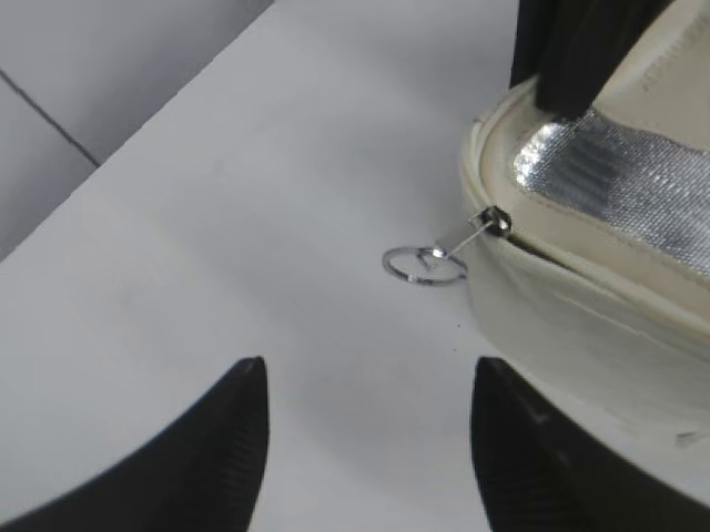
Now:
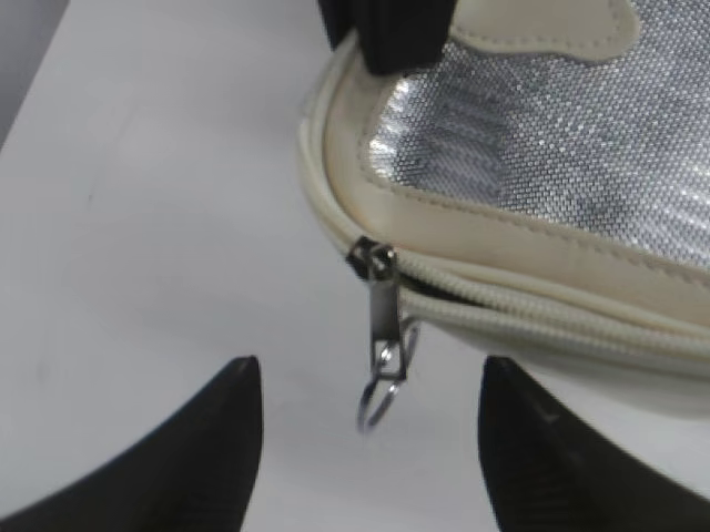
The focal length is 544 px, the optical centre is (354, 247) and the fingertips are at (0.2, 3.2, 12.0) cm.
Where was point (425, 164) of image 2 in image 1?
[550, 182]
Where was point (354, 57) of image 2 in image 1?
[529, 93]
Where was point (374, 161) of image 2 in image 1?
[515, 167]
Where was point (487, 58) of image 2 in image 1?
[614, 127]
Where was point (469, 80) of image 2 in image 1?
[596, 137]
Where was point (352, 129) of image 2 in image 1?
[508, 141]
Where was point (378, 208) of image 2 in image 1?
[507, 198]
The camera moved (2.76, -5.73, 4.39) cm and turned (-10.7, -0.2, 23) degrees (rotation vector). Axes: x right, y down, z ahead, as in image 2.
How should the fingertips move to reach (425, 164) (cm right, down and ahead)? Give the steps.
Match in image 1: (550, 182)
Lens distortion: small
With the camera's turn undone = (550, 182) rotated by (10.7, 0.2, -23) degrees = (499, 0)
Disparity in y = 0 - 164 = -164 px
Pixels from centre = 0 - 247 = -247 px
Depth = (focal length * move down - pixels from centre * move ahead) / disparity = (544 * (-5.73) - (-247) * 4.39) / (-164) = (-3117.12 - (-1084.33)) / (-164) = -2032.79 / (-164) = 12.4 cm
Right of the camera = (x - centre x) * depth / focal length = (425 - 354) * 12.4 / 544 = 1.6 cm
Down from the camera = (y - centre y) * depth / focal length = (164 - 247) * 12.4 / 544 = -1.9 cm
From the fingertips = (right, down, depth) - fingertips = (1.6, -1.9, 12.4) - (0.2, 3.2, 12.0) = (1.4, -5.1, 0.4) cm
If I closed now, would that point be between the fingertips? no
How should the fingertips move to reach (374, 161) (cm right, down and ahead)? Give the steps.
Match in image 1: (515, 167)
Lens distortion: small
With the camera's turn undone = (515, 167) rotated by (10.7, 0.2, -23) degrees = (459, 0)
Disparity in y = 0 - 161 = -161 px
Pixels from centre = 0 - 247 = -247 px
Depth = (focal length * move down - pixels from centre * move ahead) / disparity = (544 * (-5.73) - (-247) * 4.39) / (-161) = (-3117.12 - (-1084.33)) / (-161) = -2032.79 / (-161) = 12.6 cm
Right of the camera = (x - centre x) * depth / focal length = (374 - 354) * 12.6 / 544 = 0.5 cm
Down from the camera = (y - centre y) * depth / focal length = (161 - 247) * 12.6 / 544 = -2.0 cm
From the fingertips = (right, down, depth) - fingertips = (0.5, -2.0, 12.6) - (0.2, 3.2, 12.0) = (0.3, -5.2, 0.6) cm
If I closed now, would that point be between the fingertips? no
